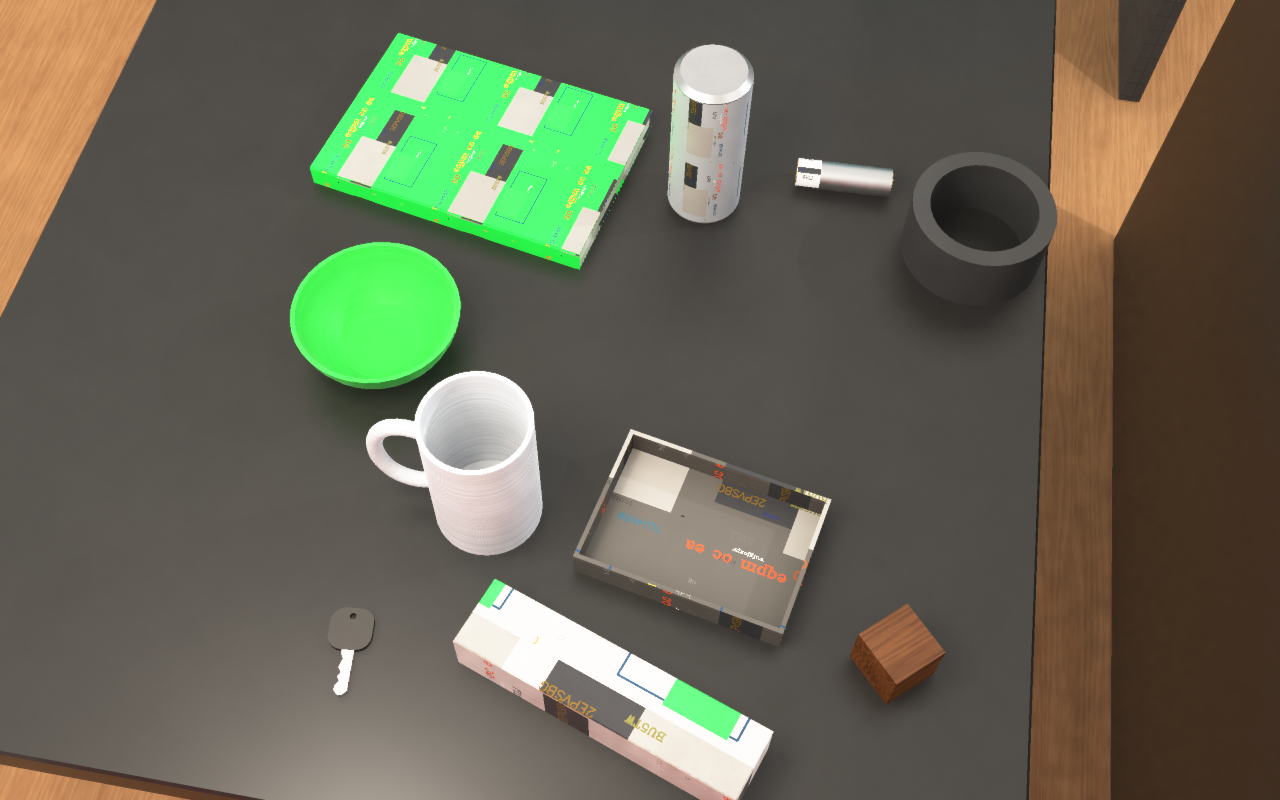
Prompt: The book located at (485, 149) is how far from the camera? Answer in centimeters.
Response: 103.7

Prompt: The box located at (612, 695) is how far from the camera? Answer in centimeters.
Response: 80.7

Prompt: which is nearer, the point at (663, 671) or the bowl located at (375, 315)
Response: point at (663, 671)

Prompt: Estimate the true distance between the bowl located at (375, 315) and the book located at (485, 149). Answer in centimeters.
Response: 15.7

